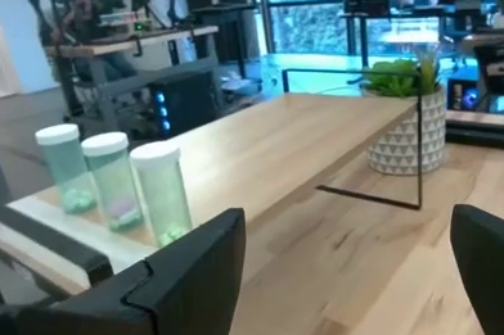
### If a crop mistakenly cut the small bottle at pixel [103, 148] out of the photo, which half was kept, right or left?
Right

### If each half of the frame held a separate inventory, which half's inventory, left or right, would be missing the pale green medicine bottle at pixel [154, 157]?
Right

### Scanning the camera image from right to left, does the pale green medicine bottle at pixel [154, 157] show up earlier than the gripper?
No

